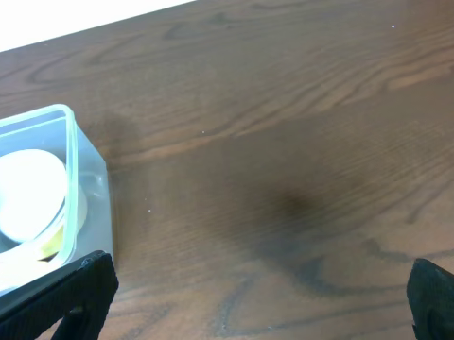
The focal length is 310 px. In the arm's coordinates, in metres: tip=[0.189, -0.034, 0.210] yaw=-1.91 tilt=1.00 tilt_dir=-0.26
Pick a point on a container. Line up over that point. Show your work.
Container: pixel (43, 128)
Where the gripper would land: (287, 336)
Gap right in the image ~ -0.249 m
Gap up in the image ~ 0.189 m
Image right, in the arm's axes = (cos(yaw), sin(yaw)) = (cos(-1.91), sin(-1.91)) = (-0.333, -0.943)
Image up, in the arm's axes = (-sin(yaw), cos(yaw)) = (0.943, -0.333)
Move = gap right * image right + gap up * image up = -0.249 * (-0.333, -0.943) + 0.189 * (0.943, -0.333) = (0.261, 0.172) m
New position = tip + move = (0.189, -0.034) + (0.261, 0.172) = (0.450, 0.138) m
Distance to move = sqrt(0.261**2 + 0.172**2) = 0.313 m
Lined up already (within 0.02 m)? 0.313 >= 0.02, so no
